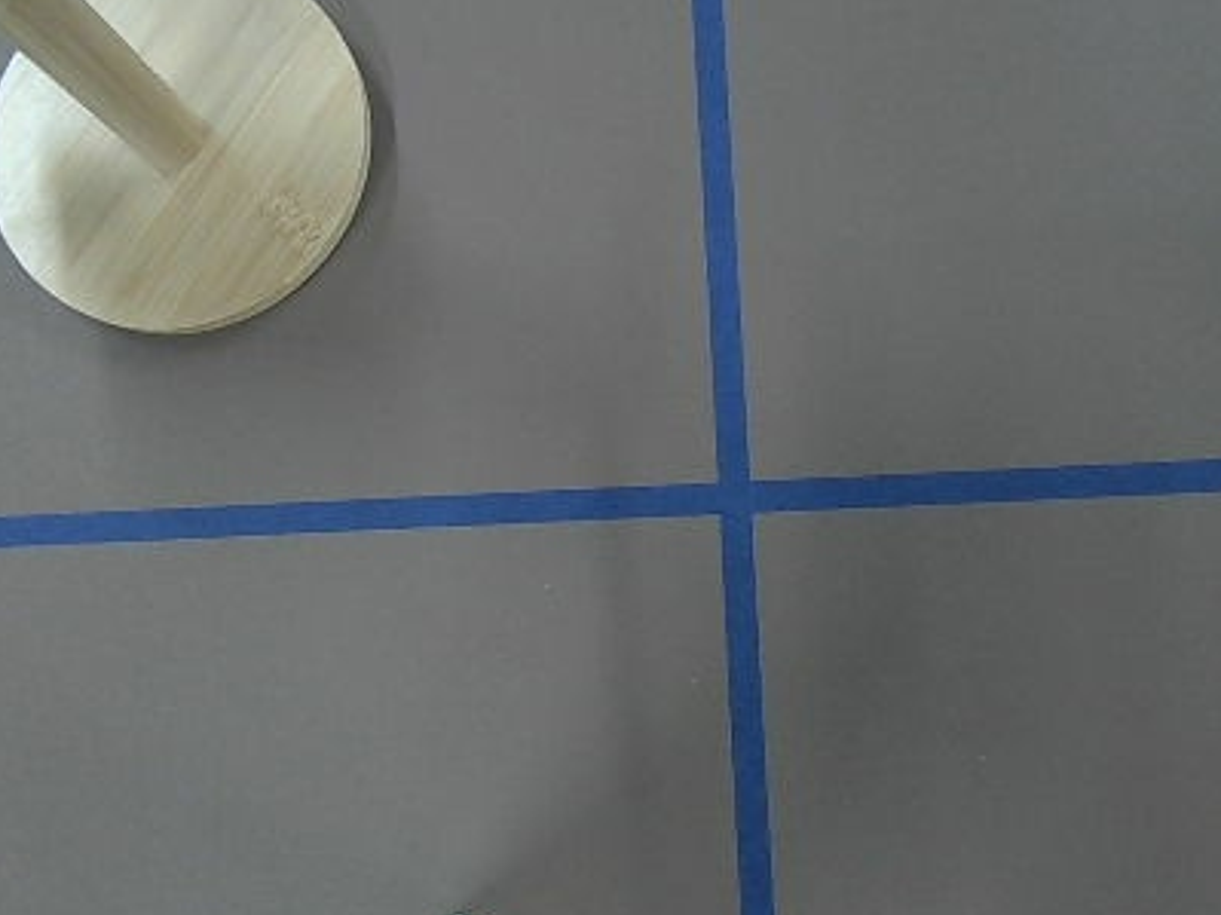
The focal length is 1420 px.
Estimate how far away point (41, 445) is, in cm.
46.2
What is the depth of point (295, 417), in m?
0.456
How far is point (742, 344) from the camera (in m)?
0.448
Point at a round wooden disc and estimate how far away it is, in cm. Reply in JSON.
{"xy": [197, 246], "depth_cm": 45.4}
